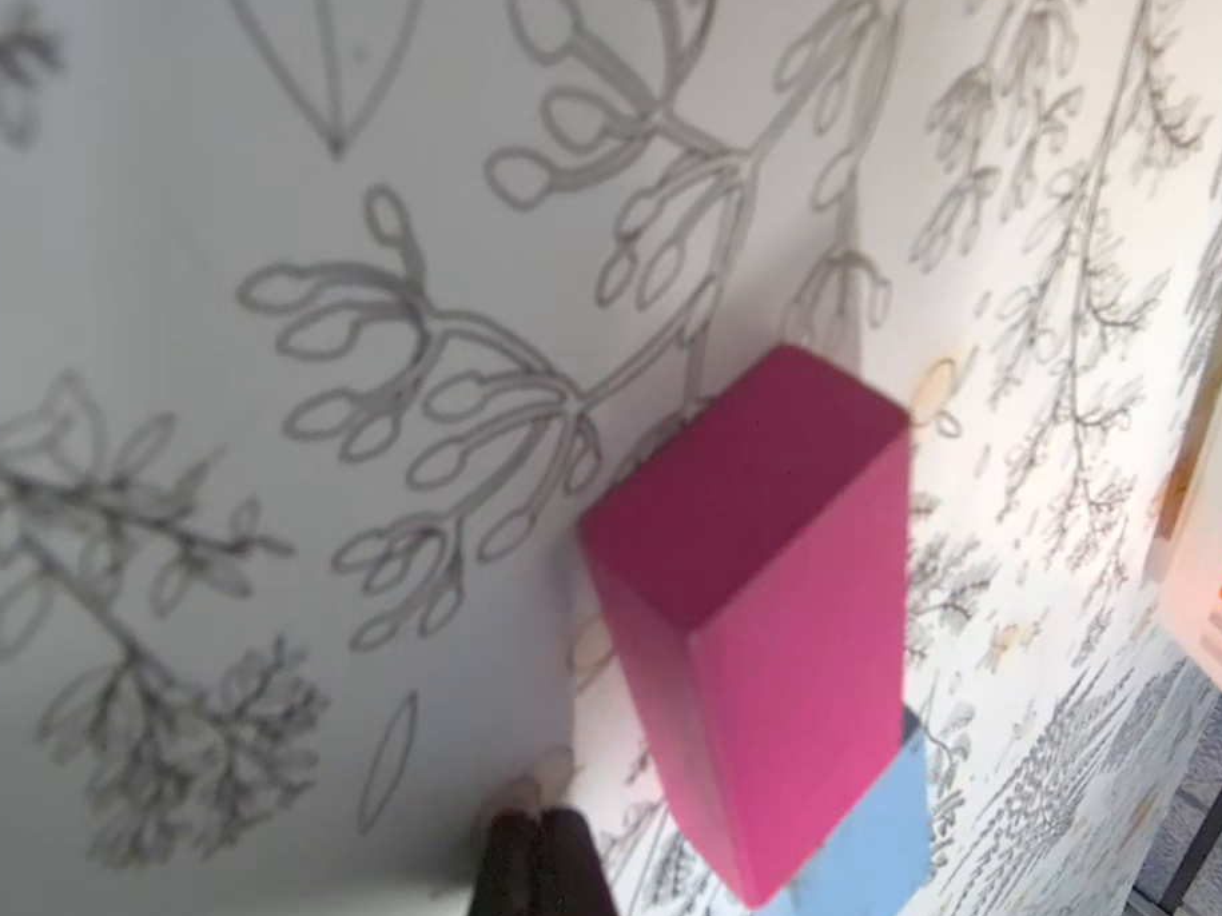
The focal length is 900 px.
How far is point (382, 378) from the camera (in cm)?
6.0
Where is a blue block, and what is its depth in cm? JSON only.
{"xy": [847, 893], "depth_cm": 12.8}
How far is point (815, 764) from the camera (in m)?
0.096
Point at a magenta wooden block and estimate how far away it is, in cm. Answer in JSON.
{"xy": [748, 537], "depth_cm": 7.4}
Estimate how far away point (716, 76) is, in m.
0.067
